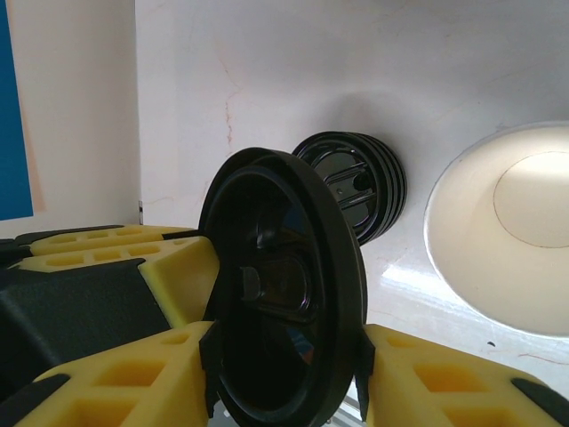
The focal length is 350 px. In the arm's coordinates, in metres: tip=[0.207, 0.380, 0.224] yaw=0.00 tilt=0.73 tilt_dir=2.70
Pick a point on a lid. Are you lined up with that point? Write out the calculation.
Lid: at (289, 302)
Going straight down, the gripper lands at: (468, 221)
Gap right in the picture: about -0.020 m
Gap up in the picture: about -0.004 m
Picture right, in the arm's axes = (cos(yaw), sin(yaw)) = (cos(0.00), sin(0.00)) = (1.000, 0.000)
Picture up, in the arm's axes = (-sin(yaw), cos(yaw)) = (0.000, 1.000)
Move = gap right * picture right + gap up * picture up = -0.020 * (1.000, 0.000) + (-0.004) * (0.000, 1.000) = (-0.020, -0.004) m
Target = tip + move = (0.207, 0.380) + (-0.020, -0.004) = (0.187, 0.376) m
Length of the move = sqrt((-0.020)^2 + (-0.004)^2) = 0.02040 m
Lined up (within 0.02 m)? 0.02040 >= 0.02, so no
